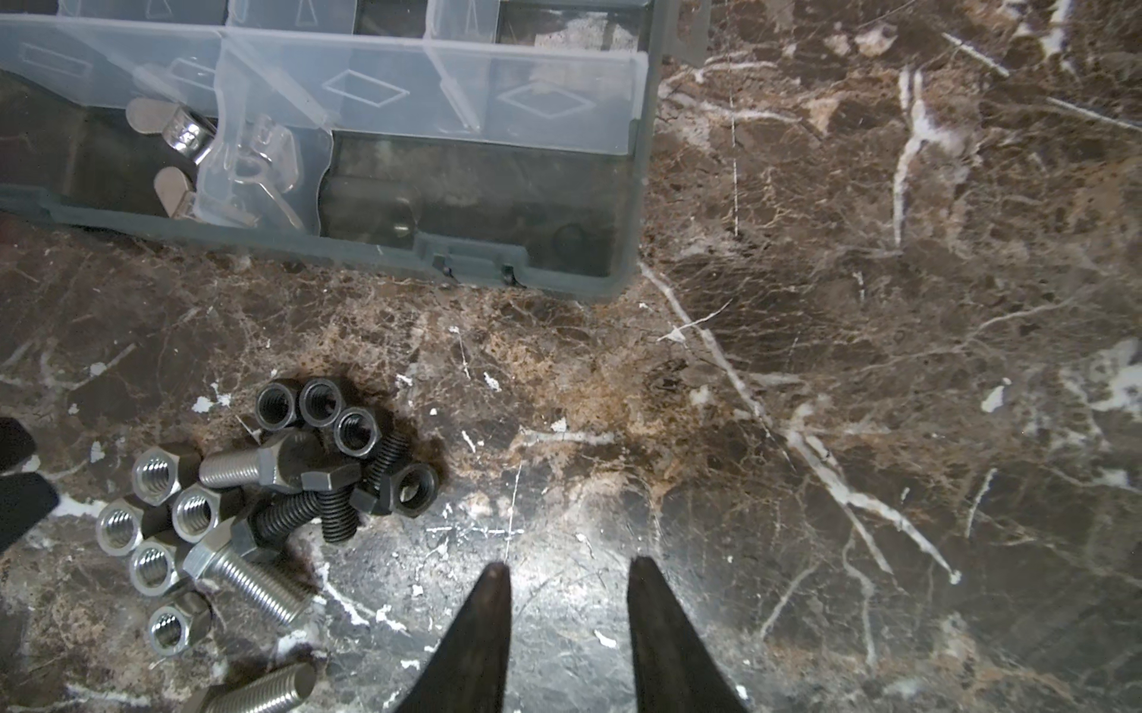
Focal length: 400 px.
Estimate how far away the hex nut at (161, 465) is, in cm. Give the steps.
Physical size ≈ 2.4 cm
Opposite edges: (150, 448), (178, 492)
Size in the image = sqrt((178 - 150)^2 + (492 - 448)^2) = 52 px
Depth = focal length * physical size / size in the image = 400 * 2.4 / 52 = 18.5 cm
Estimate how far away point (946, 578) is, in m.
0.16
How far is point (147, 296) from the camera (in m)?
0.20
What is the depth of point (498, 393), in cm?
18.2
